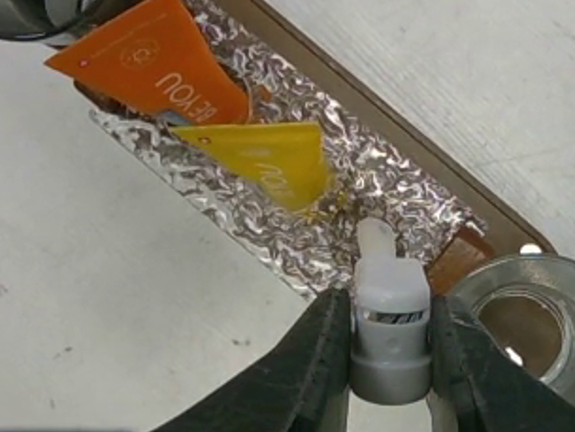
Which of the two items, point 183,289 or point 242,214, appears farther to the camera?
point 183,289

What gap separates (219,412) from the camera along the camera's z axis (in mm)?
88

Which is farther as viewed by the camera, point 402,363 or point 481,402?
point 402,363

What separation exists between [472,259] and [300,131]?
104 millimetres

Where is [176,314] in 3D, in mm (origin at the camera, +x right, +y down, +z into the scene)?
(-61, 55, 434)

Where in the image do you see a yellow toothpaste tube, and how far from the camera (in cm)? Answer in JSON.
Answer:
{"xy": [266, 159], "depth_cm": 26.2}

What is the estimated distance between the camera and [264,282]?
42.3cm

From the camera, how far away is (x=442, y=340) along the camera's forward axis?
114 millimetres

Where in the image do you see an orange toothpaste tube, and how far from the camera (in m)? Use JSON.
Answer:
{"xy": [153, 61], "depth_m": 0.269}

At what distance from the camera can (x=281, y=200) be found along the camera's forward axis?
312 millimetres

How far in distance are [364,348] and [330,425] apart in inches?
2.00

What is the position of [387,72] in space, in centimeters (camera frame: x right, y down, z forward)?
(5.6, -8.0, 41.3)

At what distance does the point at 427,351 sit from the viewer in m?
0.132

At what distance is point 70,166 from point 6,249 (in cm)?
6.1

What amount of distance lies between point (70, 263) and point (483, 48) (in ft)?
0.869

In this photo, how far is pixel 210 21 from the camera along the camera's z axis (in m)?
0.336

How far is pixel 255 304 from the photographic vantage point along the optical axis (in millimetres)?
424

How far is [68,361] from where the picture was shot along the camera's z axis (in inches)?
17.57

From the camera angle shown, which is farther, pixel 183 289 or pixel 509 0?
pixel 183 289
